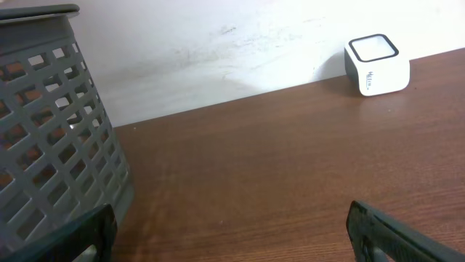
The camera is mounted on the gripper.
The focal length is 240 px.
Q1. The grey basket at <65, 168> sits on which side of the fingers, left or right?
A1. Left

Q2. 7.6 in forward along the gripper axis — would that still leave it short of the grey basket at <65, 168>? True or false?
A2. False

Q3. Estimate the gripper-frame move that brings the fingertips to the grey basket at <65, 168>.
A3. Left by 6.9 in; down by 2.8 in; forward by 5.2 in

